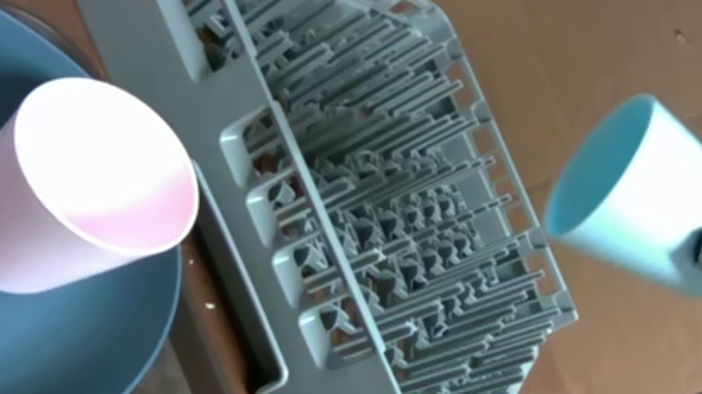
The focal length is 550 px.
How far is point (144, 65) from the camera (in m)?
0.336
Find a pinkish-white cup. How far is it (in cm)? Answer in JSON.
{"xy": [76, 176], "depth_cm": 23.9}
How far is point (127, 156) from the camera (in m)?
0.246
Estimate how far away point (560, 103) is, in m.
0.881
